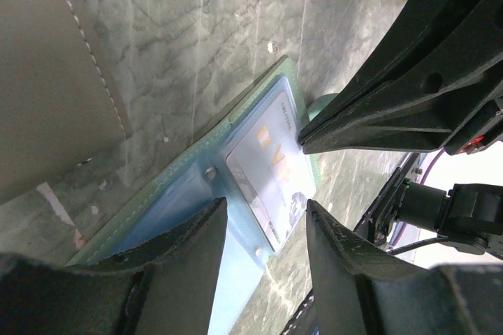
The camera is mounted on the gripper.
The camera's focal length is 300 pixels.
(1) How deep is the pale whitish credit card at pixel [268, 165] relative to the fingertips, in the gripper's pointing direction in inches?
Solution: ~0.9 inches
